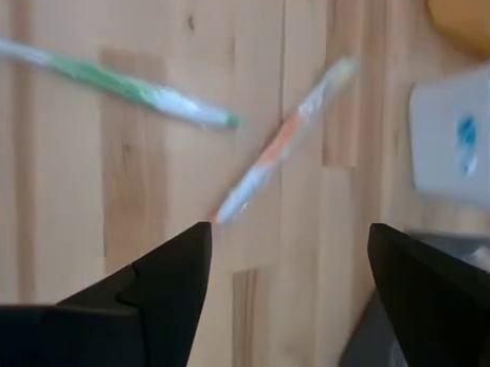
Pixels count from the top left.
(1) How far is it, along the gripper's heading, from the fingertips to the toothbrush at pixel x=294, y=128?
Solution: 180 millimetres
(2) Which way to the toothbrush at pixel x=294, y=128 from the tool tip, left or right?
Solution: right
